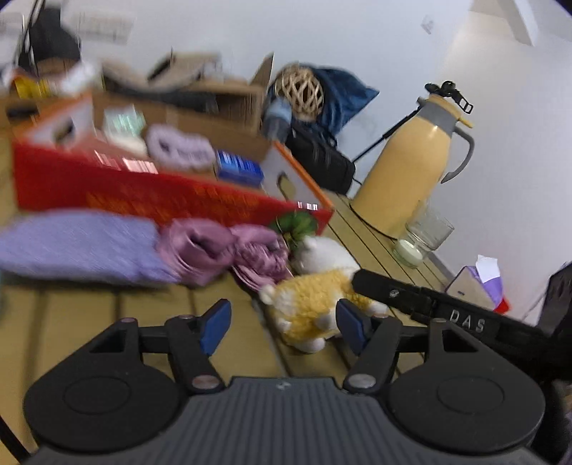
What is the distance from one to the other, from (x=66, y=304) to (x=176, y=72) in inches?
22.26

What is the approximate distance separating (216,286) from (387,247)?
0.363m

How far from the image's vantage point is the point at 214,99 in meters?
0.554

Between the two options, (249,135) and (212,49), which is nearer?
(249,135)

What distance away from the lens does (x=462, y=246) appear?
5.054 ft

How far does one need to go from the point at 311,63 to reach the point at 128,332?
1.123m

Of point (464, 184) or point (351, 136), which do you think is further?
point (464, 184)

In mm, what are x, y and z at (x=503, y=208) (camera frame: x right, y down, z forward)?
(1393, -194, 1276)

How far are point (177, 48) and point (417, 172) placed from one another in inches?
33.96

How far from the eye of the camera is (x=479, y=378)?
0.163ft

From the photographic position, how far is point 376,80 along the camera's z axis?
3.414ft

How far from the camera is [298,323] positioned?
185 mm

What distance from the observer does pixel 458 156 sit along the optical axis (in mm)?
1351

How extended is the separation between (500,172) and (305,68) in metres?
1.397

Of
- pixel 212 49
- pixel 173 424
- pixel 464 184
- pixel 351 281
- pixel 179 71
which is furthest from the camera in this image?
pixel 464 184

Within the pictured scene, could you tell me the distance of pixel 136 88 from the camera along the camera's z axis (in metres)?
0.389

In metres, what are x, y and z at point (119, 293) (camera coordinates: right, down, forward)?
(-0.122, 0.040, 0.166)

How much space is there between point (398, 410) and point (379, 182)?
1.676 feet

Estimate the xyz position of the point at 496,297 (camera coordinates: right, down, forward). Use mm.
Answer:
(383, 106, 364)

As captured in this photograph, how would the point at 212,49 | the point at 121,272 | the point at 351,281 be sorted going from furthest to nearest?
the point at 212,49 → the point at 351,281 → the point at 121,272

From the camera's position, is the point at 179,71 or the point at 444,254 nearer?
the point at 179,71

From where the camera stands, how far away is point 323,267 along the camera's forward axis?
0.777 feet

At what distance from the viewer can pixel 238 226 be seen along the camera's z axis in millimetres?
238
